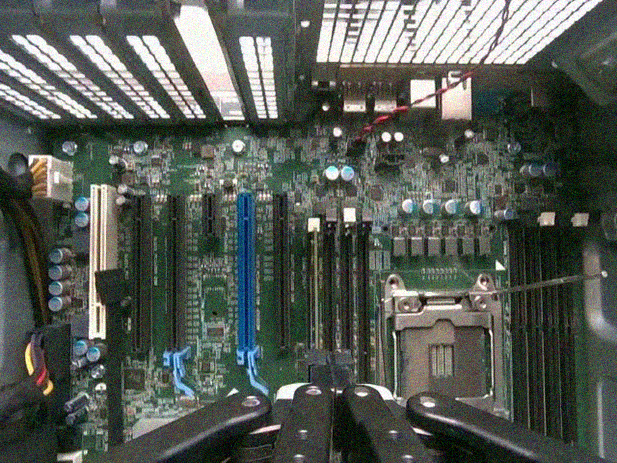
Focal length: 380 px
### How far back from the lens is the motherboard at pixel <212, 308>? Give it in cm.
Somewhere near 22.5 cm.

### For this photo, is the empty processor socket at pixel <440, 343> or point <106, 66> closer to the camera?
The closer one is point <106, 66>.

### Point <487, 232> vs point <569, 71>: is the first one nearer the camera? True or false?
false

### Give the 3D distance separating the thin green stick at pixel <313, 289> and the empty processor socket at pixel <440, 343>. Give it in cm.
They're about 8.2 cm apart.

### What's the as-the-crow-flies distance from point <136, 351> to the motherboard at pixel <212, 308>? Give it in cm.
They're about 4.7 cm apart.

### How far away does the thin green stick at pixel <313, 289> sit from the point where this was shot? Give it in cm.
It's 22.5 cm away.

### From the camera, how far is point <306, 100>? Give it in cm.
Close to 22.3 cm.

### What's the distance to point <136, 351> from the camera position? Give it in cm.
The depth is 21.1 cm.

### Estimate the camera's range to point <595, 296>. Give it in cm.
Maybe 23.1 cm.

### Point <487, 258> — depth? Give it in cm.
The depth is 23.2 cm.

